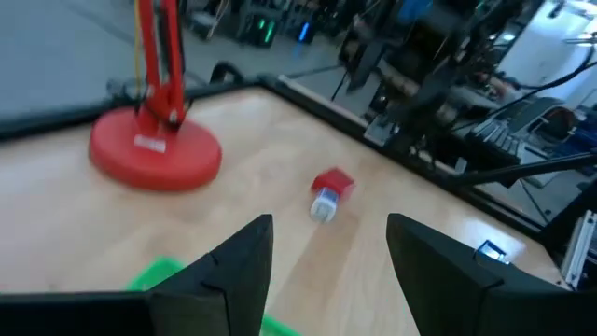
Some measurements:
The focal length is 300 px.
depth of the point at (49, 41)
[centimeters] Along the camera's viewing axis, the point at (49, 41) is 227.5 cm out.
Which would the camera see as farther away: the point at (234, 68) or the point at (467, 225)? From the camera's viewpoint, the farther of the point at (234, 68) and the point at (467, 225) is the point at (234, 68).
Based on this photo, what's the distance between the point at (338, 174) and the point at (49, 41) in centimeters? The point at (338, 174) and the point at (49, 41) sit about 285.8 cm from each other.
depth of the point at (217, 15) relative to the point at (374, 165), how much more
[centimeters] The depth of the point at (217, 15) minus the depth of the point at (374, 165) comes out to 382.2 cm.
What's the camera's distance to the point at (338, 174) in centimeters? Along the camera's viewing axis, the point at (338, 174) is 45.6 cm out.
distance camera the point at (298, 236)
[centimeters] The estimated depth of the point at (298, 236) from the camera is 35.0 cm.
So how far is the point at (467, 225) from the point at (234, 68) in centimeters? The distance from the point at (467, 225) to the point at (234, 68) is 56.2 cm.
